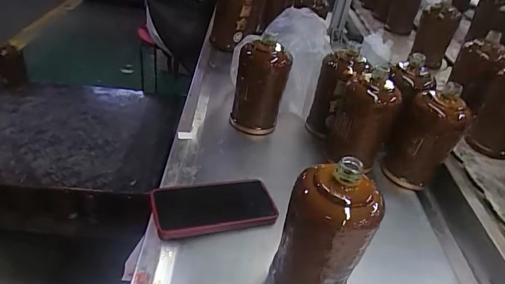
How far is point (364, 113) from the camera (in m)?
0.607
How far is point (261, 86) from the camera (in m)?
0.667
